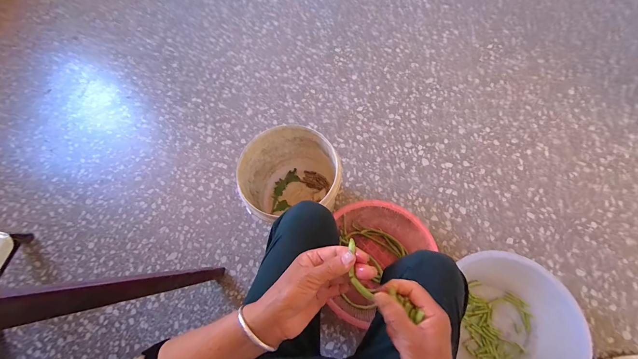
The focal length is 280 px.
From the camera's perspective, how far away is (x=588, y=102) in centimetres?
107.8

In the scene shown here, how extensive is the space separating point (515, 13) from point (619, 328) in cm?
128.0

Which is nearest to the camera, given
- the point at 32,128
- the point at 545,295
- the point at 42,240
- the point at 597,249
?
the point at 545,295

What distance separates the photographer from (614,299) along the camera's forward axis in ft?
2.701

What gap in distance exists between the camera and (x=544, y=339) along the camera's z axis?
0.727 m

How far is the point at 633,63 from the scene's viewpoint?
3.796ft

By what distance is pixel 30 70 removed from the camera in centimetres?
131.0

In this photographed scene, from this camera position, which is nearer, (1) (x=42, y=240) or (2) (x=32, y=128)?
(1) (x=42, y=240)

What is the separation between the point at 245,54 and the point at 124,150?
2.105 ft

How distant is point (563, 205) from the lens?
3.033ft

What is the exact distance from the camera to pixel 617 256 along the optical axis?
2.839 ft

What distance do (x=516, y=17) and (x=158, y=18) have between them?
1703 mm

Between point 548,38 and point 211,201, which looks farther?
point 548,38

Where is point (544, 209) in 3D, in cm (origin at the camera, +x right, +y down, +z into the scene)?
(74.2, 9.9, 92.3)

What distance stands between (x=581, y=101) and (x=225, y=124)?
138.9cm

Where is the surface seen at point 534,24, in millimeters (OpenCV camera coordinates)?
(966, -694, 1255)

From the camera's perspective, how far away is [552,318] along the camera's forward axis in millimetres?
725

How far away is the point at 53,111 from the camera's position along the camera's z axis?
3.897 ft

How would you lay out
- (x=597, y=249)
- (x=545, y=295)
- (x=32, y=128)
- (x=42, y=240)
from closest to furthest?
(x=545, y=295), (x=597, y=249), (x=42, y=240), (x=32, y=128)

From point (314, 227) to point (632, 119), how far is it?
1.336m

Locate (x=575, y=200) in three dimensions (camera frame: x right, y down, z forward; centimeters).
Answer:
(84.9, 7.1, 93.1)

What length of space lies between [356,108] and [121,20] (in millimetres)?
1376
